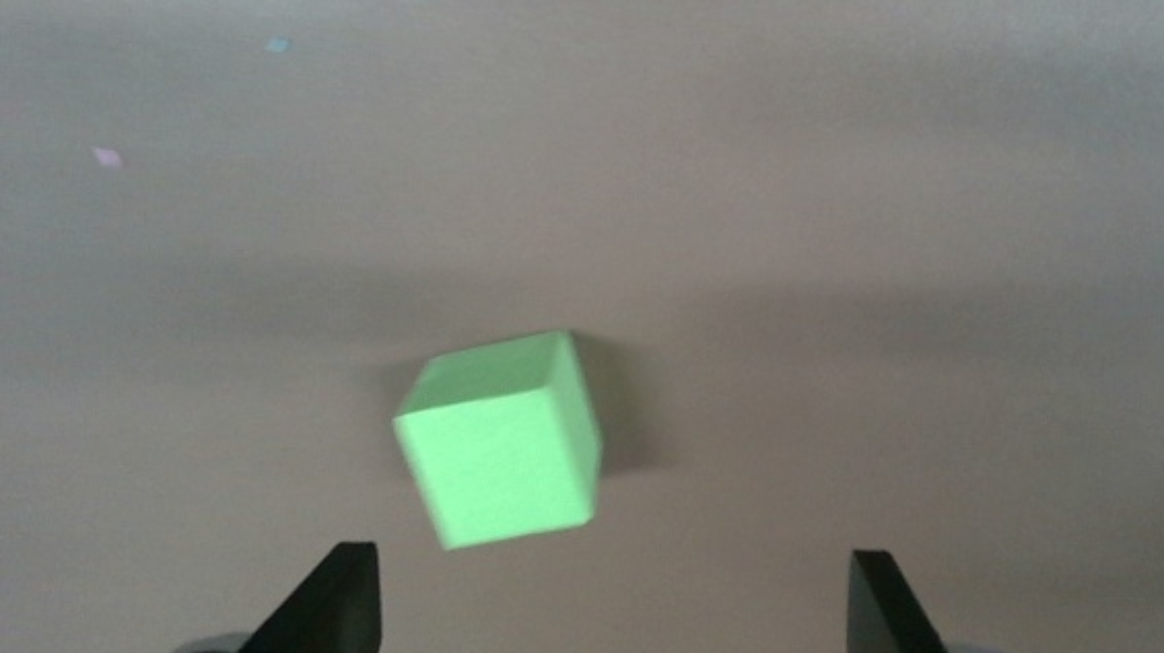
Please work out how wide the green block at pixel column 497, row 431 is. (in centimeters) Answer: Approx. 7.9 cm.
